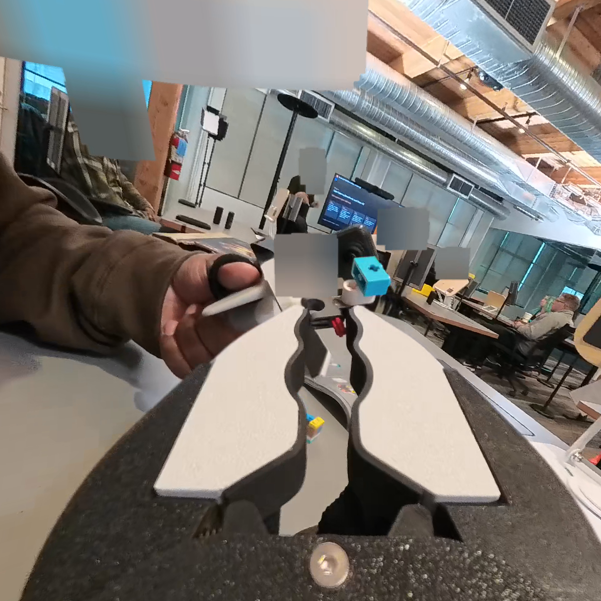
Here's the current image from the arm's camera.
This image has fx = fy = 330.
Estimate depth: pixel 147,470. about 0.066 meters
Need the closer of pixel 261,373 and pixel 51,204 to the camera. pixel 261,373
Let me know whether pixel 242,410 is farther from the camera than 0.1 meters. no
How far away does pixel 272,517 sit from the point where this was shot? about 0.207 meters
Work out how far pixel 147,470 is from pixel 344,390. about 0.333 meters
